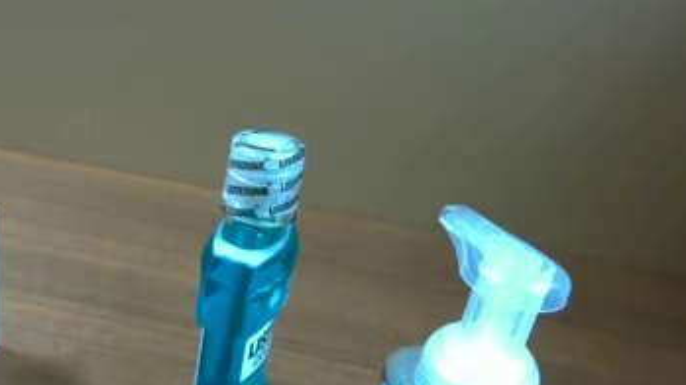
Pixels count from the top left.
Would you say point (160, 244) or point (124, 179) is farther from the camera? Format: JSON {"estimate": "point (124, 179)"}
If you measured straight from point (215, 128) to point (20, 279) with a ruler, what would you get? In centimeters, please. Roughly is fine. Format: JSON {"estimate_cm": 25}
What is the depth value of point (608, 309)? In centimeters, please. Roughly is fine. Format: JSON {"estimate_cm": 58}
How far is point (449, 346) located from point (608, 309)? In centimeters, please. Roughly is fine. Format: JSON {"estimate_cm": 39}
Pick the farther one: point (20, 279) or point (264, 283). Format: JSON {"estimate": "point (20, 279)"}
